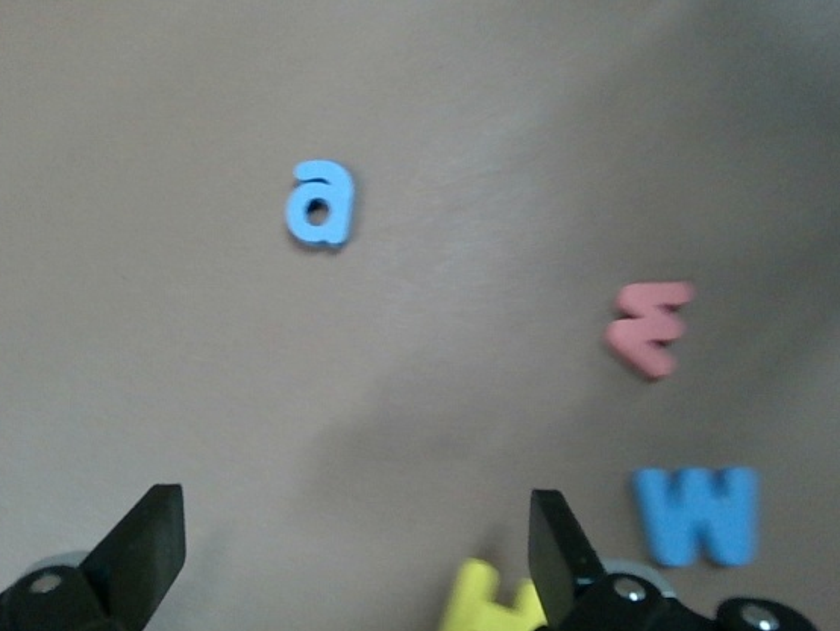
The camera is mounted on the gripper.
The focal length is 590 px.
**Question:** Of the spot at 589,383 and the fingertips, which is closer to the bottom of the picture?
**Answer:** The fingertips are closer to the bottom edge than the spot at 589,383.

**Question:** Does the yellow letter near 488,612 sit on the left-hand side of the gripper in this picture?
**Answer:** No

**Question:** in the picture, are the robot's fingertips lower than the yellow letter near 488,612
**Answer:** No.

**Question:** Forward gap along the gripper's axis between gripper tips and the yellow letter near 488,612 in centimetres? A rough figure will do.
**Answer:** Along where the gripper points, the separation between its tips and the yellow letter near 488,612 is 2 cm.

